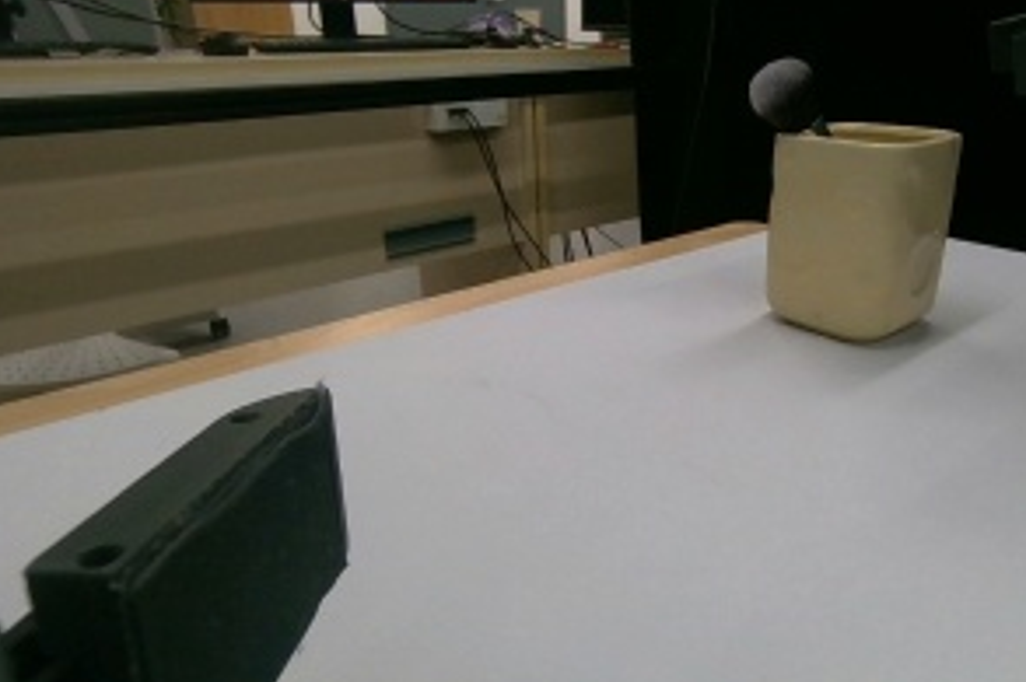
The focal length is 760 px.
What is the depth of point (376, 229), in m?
1.534
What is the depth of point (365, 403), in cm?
36.5
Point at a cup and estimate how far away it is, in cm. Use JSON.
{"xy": [863, 180], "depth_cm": 38.7}
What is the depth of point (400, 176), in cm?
152.2
